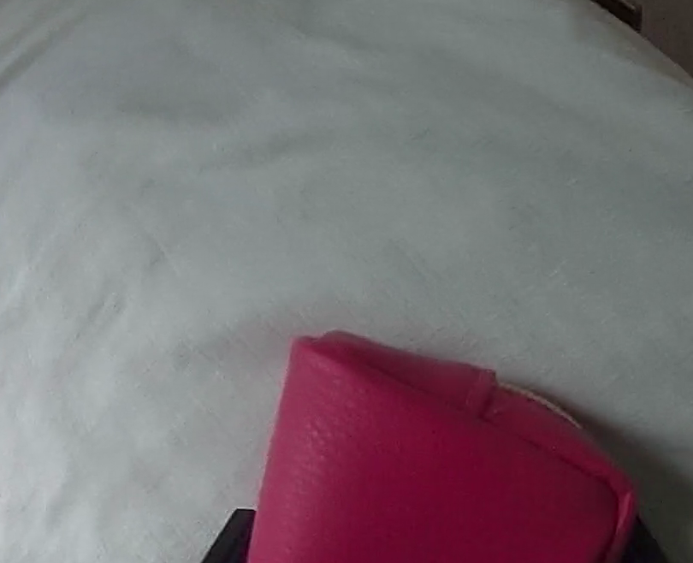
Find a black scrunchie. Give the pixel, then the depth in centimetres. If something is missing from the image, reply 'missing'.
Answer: missing
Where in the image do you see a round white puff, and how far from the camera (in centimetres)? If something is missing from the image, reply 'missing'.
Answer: missing
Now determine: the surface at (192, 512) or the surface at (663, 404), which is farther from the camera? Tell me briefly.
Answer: It would be the surface at (192, 512).
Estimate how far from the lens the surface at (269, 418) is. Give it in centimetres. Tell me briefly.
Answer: 12.4 centimeters from the camera.
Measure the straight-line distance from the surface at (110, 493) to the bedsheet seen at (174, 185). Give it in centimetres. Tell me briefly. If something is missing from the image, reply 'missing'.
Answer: Just about 9.3 centimeters.
